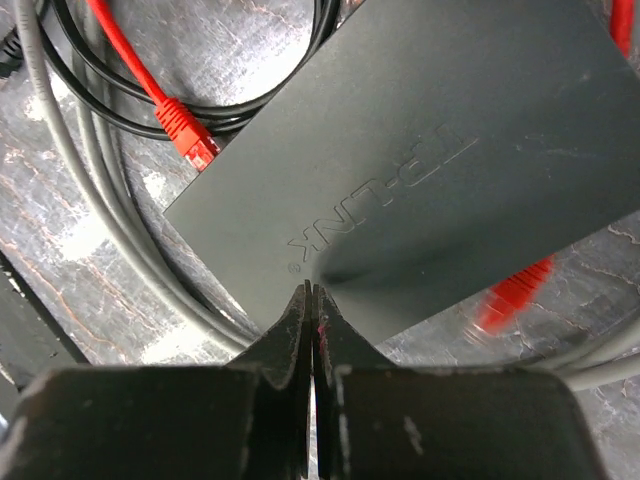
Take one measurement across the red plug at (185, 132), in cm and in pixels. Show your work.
Actual size ≈ 1.5 cm
Edges: (174, 144), (198, 121)
Size in the image = √((198 - 174)² + (144 - 121)²) = 33 px
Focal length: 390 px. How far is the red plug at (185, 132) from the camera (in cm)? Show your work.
Distance from the camera = focal length · actual size / size in the image = 390 · 1.5 / 33 = 17.7 cm
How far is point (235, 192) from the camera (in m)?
0.15
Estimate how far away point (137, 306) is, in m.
0.23
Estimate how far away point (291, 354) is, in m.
0.09
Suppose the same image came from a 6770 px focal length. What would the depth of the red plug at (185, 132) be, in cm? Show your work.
Distance from the camera = focal length · actual size / size in the image = 6770 · 1.5 / 33 = 307.7 cm
